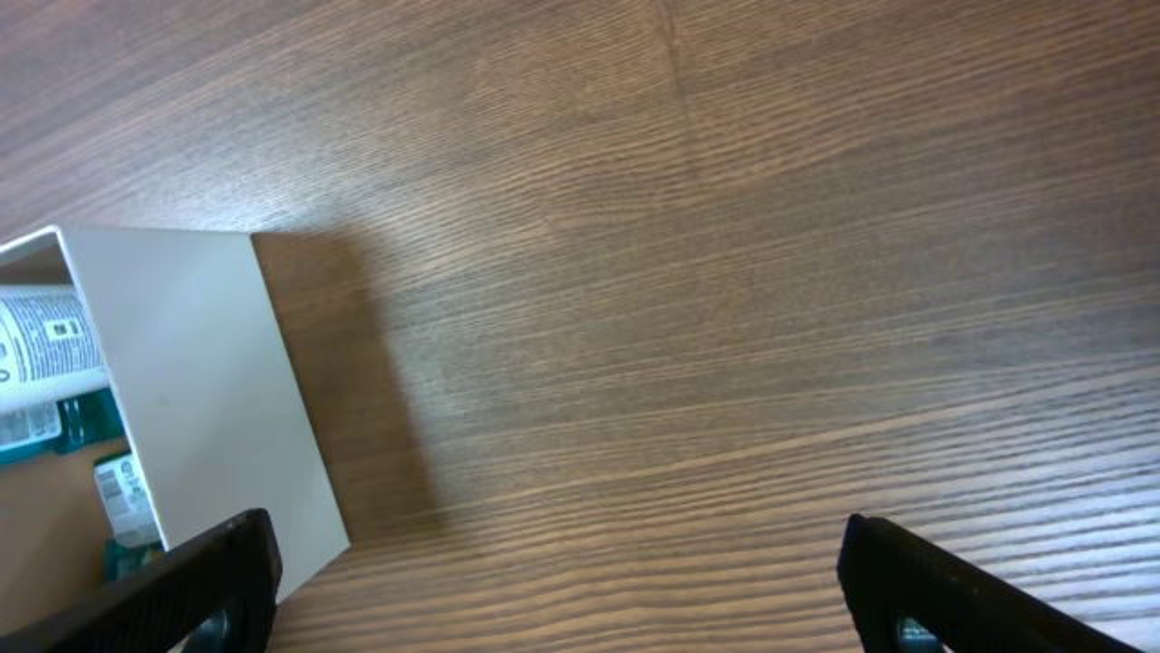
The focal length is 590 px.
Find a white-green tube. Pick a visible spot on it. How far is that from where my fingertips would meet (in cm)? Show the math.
Where the fingertips would meet: pixel (573, 541), depth ≈ 9.5 cm
White-green tube: pixel (49, 352), depth ≈ 24.9 cm
Ahead = object depth - fingertip depth = 24.9 - 9.5 = 15.4 cm
Right of the fingertips ≈ -22.4 cm
Down from the fingertips ≈ -2.3 cm
Total distance = √(ahead² + right² + down²) = √(15.4² + (-22.4)² + (-2.3)²) = 27.3 cm
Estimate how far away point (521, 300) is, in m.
0.295
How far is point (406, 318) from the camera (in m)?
0.310
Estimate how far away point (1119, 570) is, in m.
0.251
